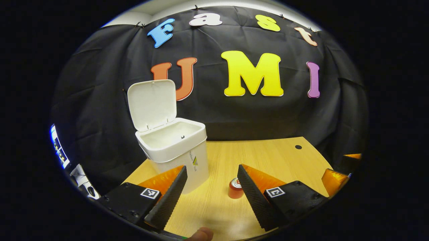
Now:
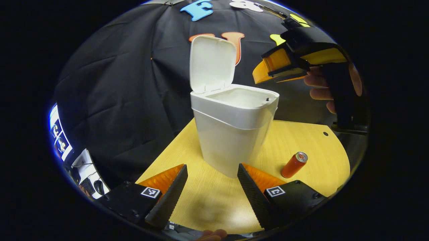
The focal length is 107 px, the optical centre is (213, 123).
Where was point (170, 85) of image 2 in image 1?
hidden
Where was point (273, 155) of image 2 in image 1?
[225, 178]
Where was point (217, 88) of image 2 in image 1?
[160, 125]
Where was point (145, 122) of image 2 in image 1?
[123, 146]
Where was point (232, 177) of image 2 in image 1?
hidden
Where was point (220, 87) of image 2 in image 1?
[163, 123]
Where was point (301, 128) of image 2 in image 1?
[267, 146]
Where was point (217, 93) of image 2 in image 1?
[157, 129]
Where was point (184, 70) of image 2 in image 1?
hidden
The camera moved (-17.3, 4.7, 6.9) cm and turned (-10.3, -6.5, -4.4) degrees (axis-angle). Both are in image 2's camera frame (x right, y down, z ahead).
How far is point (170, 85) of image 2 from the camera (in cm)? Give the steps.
Same point in image 1: hidden, so can't triangulate
Depth: about 61.3 cm
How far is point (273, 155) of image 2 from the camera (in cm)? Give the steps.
Same point in image 1: (225, 178)
Lens distortion: too large to triangulate
Depth: about 39.3 cm
